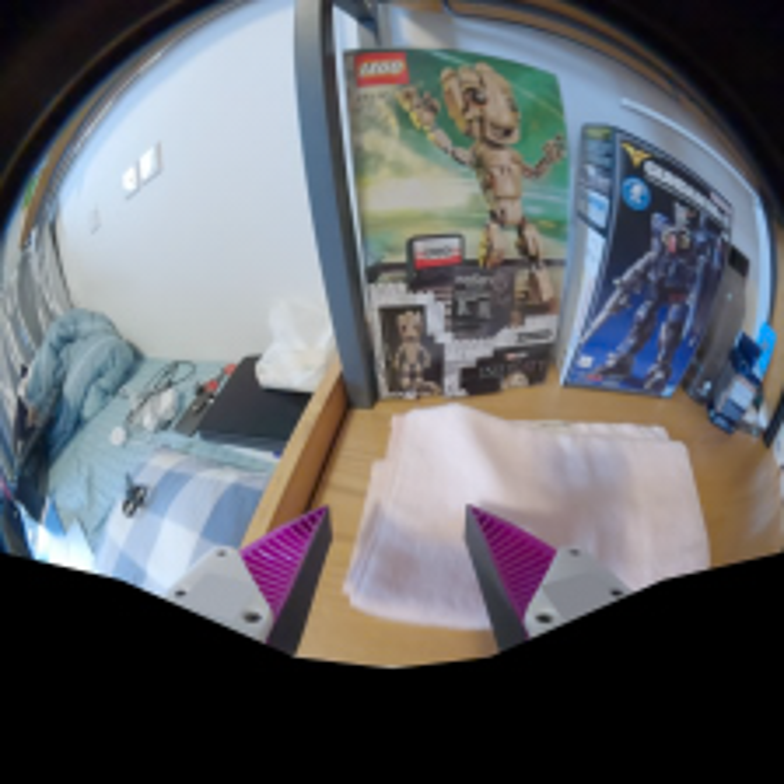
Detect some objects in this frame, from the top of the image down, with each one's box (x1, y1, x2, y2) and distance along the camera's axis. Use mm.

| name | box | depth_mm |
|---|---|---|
| white plastic bag | [256, 301, 332, 392] | 501 |
| black laptop | [200, 357, 312, 452] | 495 |
| white folded cloth | [343, 402, 710, 630] | 207 |
| blue plaid pillow | [94, 448, 270, 595] | 273 |

